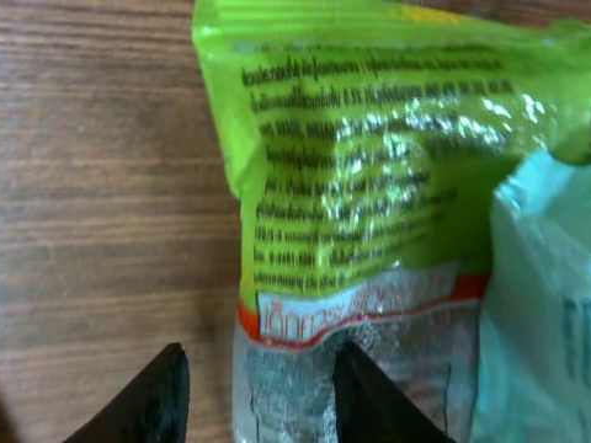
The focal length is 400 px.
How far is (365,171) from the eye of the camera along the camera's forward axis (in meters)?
0.074

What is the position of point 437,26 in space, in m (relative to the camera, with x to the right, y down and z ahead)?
(0.029, -0.039, 0.083)

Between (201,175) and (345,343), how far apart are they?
51 millimetres

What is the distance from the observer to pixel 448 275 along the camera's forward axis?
0.094 meters

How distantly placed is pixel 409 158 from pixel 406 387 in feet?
0.195

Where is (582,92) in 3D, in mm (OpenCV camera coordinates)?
(60, -27, 88)

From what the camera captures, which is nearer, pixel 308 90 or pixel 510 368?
pixel 308 90

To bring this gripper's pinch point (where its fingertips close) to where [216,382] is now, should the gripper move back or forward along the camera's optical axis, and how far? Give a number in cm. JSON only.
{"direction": "forward", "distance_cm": 1.8}

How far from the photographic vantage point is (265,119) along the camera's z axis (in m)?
0.071

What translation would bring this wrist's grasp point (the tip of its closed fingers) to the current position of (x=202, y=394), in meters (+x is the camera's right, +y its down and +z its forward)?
(-0.018, 0.016, 0.018)

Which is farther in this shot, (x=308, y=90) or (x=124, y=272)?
(x=124, y=272)

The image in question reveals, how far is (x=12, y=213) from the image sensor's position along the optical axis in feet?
0.262

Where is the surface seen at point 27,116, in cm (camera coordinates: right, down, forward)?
(-5.3, -2.1, 7.5)

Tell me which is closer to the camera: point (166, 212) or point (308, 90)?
point (308, 90)

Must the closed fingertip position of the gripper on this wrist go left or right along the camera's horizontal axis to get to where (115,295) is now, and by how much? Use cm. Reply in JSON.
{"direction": "left", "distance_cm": 3.5}

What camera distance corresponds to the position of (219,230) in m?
0.097

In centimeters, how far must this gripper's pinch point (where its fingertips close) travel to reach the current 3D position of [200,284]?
2.5

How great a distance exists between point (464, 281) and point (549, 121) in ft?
0.126

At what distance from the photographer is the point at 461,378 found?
0.105m

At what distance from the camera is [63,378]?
97 mm

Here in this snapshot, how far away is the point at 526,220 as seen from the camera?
8.5 cm

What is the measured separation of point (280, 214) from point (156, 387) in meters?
0.038

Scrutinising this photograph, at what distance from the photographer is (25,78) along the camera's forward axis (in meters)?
0.073

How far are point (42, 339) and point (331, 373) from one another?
7.0 centimetres

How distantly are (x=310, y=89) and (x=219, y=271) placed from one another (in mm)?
52
